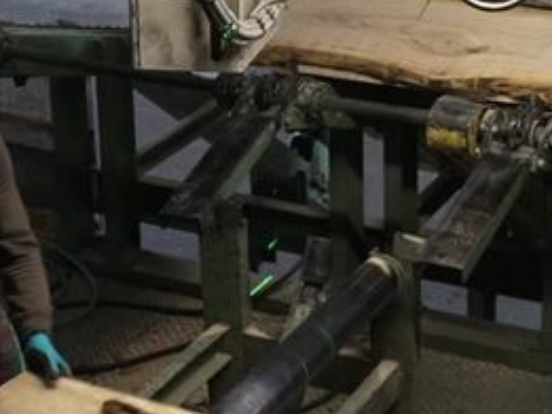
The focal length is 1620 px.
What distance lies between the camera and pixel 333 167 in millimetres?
3800

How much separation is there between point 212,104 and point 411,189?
1.02m

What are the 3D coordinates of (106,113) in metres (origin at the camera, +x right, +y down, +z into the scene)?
(-0.43, -0.24, 4.21)

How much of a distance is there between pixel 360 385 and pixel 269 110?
2.16 ft

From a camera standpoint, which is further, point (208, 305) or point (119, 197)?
point (119, 197)

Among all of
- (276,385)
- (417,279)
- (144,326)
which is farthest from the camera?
(144,326)

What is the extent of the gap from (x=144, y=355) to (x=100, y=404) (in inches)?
68.7

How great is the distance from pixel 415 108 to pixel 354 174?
310mm

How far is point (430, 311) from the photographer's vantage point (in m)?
4.01

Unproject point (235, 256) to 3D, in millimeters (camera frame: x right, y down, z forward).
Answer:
(-88, 109, 3569)

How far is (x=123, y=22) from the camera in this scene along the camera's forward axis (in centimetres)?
603

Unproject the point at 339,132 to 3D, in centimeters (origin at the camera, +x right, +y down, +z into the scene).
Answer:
(15, -17, 373)

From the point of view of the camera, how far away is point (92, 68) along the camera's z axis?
3.86m

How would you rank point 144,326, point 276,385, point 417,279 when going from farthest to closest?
point 144,326 > point 417,279 > point 276,385

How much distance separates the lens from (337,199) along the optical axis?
3844 millimetres

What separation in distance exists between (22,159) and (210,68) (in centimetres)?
128

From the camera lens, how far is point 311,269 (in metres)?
3.94

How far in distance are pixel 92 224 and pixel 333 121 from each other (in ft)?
3.80

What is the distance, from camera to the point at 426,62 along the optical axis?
3.53 m

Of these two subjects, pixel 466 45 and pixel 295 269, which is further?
pixel 295 269

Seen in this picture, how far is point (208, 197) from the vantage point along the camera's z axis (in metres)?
3.36

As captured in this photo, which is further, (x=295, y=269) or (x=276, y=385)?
(x=295, y=269)

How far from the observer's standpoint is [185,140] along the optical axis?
4498 millimetres
